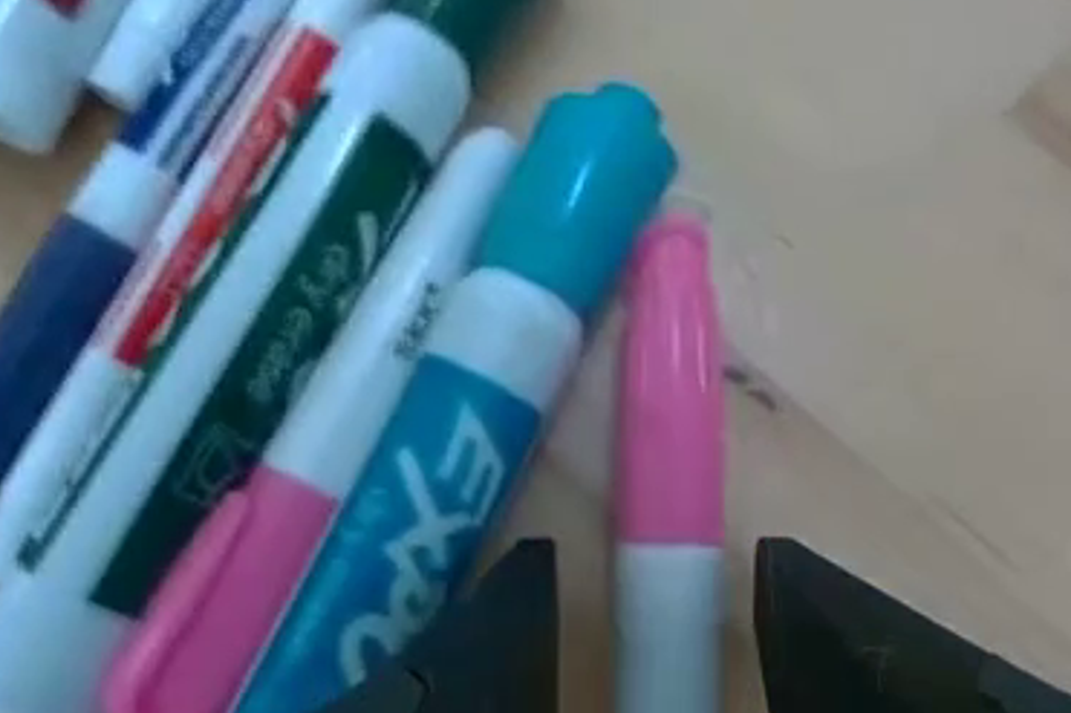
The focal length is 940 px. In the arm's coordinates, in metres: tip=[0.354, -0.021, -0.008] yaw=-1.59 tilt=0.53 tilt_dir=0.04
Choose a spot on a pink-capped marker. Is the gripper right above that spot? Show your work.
Pink-capped marker: at (668, 492)
Going straight down, the gripper lands at: (657, 566)
Gap right in the picture: about 0.001 m
Gap up in the picture: about 0.008 m
Picture right, in the arm's axes = (cos(yaw), sin(yaw)) = (cos(-1.59), sin(-1.59)) = (-0.019, -1.000)
Picture up, in the arm's axes = (-sin(yaw), cos(yaw)) = (1.000, -0.019)
Move = gap right * picture right + gap up * picture up = 0.001 * (-0.019, -1.000) + 0.008 * (1.000, -0.019) = (0.008, -0.001) m
Target = tip + move = (0.354, -0.021) + (0.008, -0.001) = (0.362, -0.022) m
Distance to move = sqrt(0.008^2 + (-0.001)^2) = 0.008 m
Lined up (within 0.02 m)? 0.008 < 0.02, so yes
